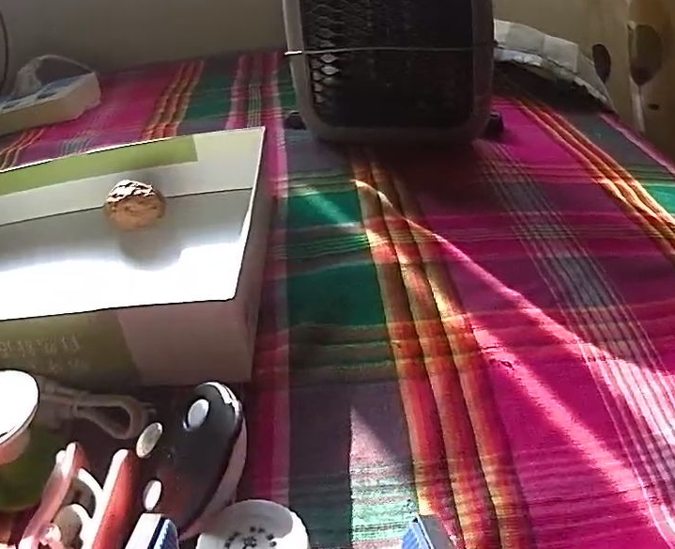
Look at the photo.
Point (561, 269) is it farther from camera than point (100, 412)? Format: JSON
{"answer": true}
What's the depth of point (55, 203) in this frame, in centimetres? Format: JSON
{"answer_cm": 30.3}
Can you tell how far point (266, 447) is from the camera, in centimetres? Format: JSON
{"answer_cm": 16.8}
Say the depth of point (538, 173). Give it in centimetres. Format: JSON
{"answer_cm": 31.9}
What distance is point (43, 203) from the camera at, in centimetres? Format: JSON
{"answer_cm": 30.2}
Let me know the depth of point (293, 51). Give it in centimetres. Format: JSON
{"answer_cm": 32.5}
